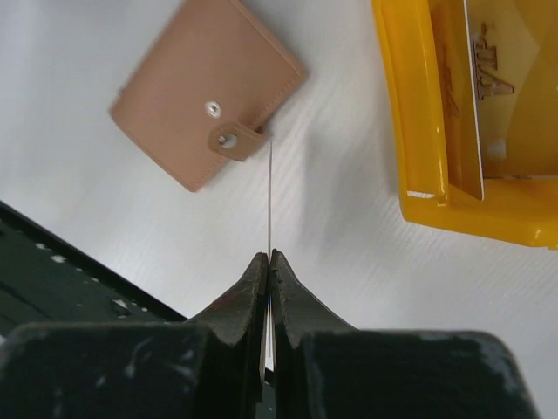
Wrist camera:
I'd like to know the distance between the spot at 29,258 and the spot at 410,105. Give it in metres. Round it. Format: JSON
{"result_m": 0.31}
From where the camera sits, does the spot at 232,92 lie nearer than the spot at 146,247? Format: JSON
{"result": true}
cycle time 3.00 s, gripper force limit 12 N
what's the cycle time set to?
3.00 s
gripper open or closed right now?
closed, or very nearly
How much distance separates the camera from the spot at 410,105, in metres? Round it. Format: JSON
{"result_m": 0.16}
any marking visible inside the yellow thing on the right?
Yes, there's dark brownish lettering or a logo on its inner surface.
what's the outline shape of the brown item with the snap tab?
roughly rectangular
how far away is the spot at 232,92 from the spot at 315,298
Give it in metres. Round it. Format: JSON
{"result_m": 0.14}
